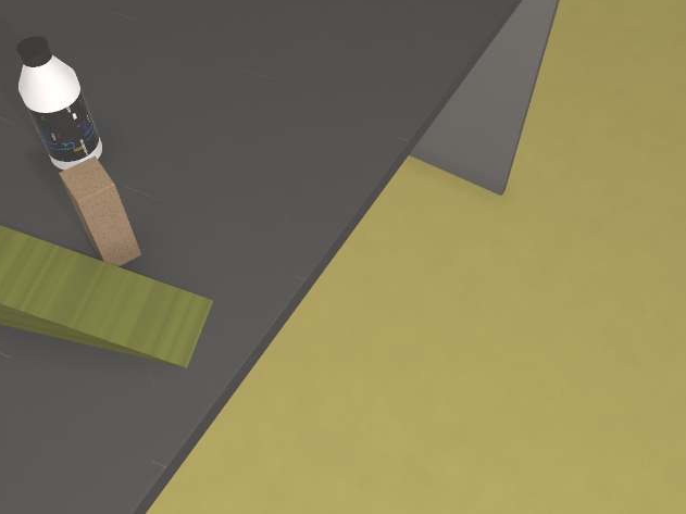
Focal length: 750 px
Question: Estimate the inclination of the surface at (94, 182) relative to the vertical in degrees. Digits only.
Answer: 90

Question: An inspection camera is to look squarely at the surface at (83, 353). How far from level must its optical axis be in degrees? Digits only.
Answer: 90

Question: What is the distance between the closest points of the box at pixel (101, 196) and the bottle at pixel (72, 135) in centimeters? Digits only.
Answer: 9.9

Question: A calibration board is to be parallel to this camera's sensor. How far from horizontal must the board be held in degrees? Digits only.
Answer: 34

